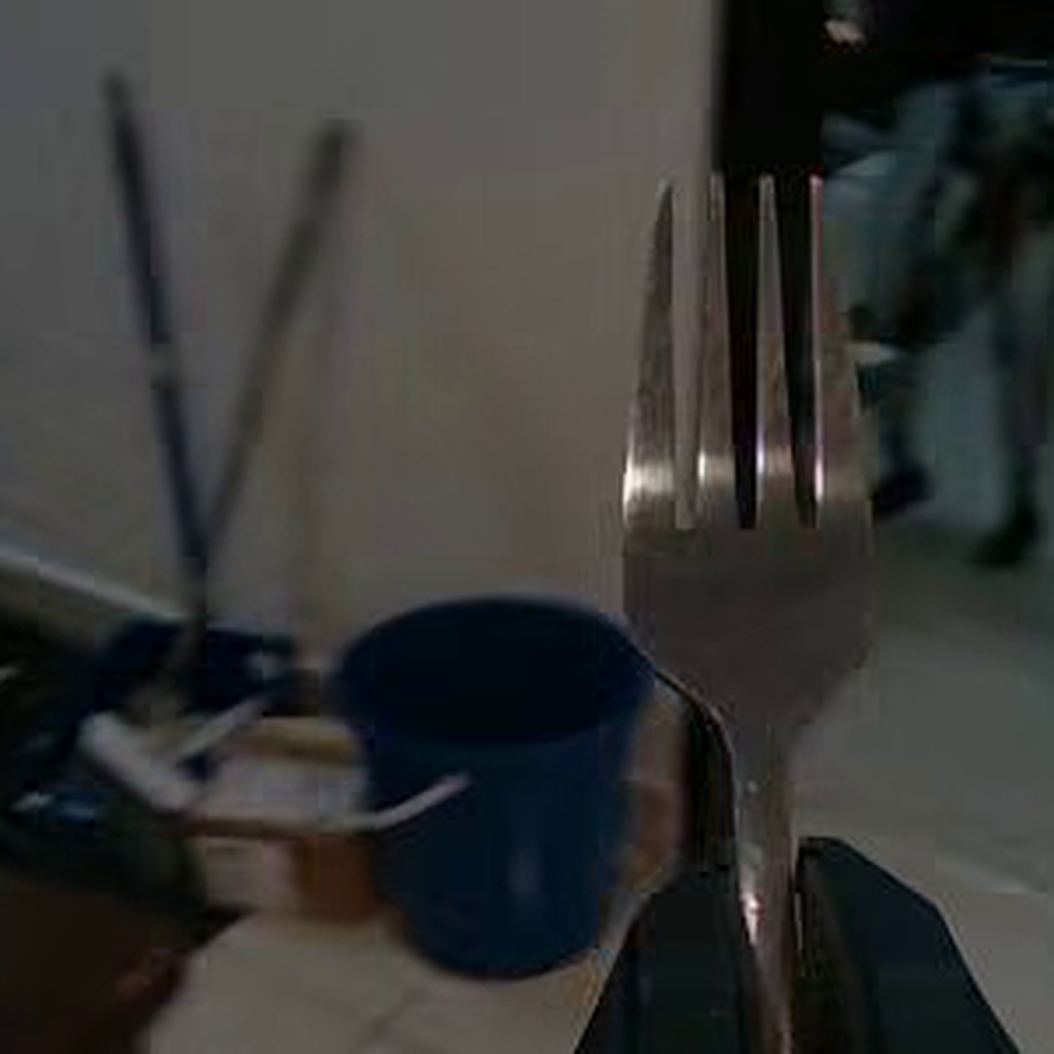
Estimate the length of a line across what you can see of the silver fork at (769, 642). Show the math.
Actual size ≈ 1.9 cm
Edges: (642, 642), (866, 642)
Size in the image = 866 - 642 = 224 px
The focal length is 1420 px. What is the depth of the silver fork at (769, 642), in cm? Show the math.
Depth = focal length · actual size / size in the image = 1420 · 1.9 / 224 = 12.0 cm
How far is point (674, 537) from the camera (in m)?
0.12
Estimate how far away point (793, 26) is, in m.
0.97
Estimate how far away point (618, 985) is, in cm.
8.6
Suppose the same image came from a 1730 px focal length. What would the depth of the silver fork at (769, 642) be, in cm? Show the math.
Depth = focal length · actual size / size in the image = 1730 · 1.9 / 224 = 14.7 cm
